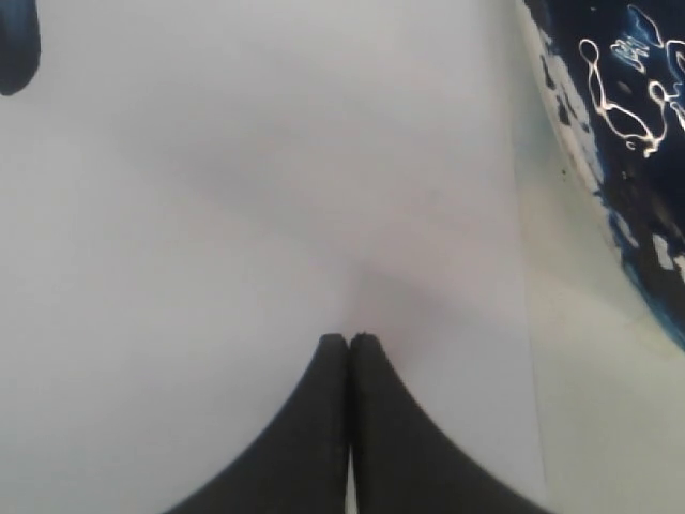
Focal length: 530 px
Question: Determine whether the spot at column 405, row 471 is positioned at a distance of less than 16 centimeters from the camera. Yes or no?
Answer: Yes.

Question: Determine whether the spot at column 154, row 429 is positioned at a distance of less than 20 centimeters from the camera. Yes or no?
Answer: Yes.

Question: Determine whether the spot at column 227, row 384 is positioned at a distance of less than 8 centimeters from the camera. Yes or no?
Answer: No.

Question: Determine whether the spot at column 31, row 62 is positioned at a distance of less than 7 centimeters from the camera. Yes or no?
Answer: No.

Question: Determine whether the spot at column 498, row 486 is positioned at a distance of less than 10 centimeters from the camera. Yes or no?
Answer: Yes.

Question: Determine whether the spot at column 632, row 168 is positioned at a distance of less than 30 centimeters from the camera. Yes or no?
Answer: Yes.

